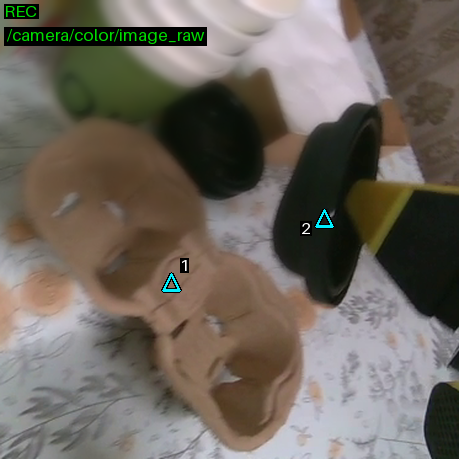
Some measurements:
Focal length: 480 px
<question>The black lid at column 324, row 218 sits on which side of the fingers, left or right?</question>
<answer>Right</answer>
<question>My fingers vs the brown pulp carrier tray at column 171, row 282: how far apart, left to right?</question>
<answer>Left: 0.4 in</answer>
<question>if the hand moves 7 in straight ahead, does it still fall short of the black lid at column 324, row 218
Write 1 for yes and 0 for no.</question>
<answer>0</answer>
